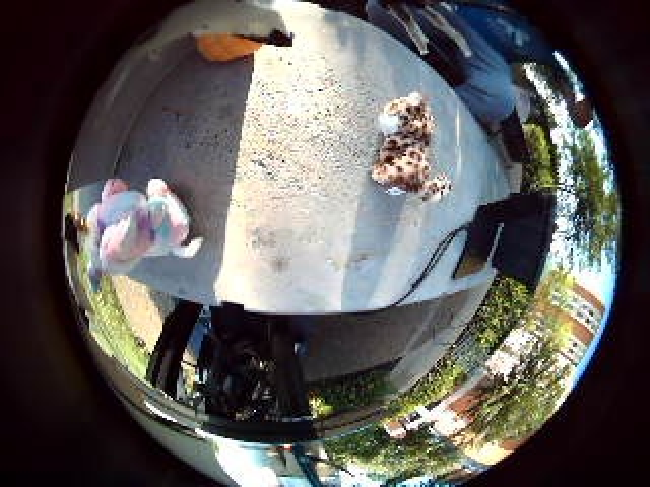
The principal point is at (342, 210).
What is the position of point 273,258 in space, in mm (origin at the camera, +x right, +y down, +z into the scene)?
(-91, 47, 199)

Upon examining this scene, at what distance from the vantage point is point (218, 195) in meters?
0.15

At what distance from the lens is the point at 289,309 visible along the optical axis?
233 mm

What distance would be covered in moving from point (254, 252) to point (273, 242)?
2.9 centimetres

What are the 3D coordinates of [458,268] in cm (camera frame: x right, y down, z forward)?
(37.2, 13.8, 39.4)

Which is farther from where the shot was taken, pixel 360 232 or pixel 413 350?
pixel 413 350

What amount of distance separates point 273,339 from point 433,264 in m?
0.40

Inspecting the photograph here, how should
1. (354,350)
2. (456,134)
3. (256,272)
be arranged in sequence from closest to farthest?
1. (256,272)
2. (456,134)
3. (354,350)

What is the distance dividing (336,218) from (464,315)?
3.69 metres

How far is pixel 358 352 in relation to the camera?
115.7cm

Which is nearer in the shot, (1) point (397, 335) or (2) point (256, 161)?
(2) point (256, 161)

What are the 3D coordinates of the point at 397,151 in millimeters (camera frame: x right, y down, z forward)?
(71, -90, 170)

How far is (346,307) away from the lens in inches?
10.92

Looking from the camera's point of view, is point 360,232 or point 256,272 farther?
point 360,232

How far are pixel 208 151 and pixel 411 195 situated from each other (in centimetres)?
30.9

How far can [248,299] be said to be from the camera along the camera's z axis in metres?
0.20

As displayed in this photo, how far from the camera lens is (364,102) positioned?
18.4cm

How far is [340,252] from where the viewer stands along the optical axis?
23.4 centimetres

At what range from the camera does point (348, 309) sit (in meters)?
0.28

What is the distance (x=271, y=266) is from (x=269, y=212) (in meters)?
0.08

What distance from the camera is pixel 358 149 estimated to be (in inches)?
7.82

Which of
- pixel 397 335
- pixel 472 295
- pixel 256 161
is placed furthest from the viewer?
pixel 472 295

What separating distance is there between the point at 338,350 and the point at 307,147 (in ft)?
4.71
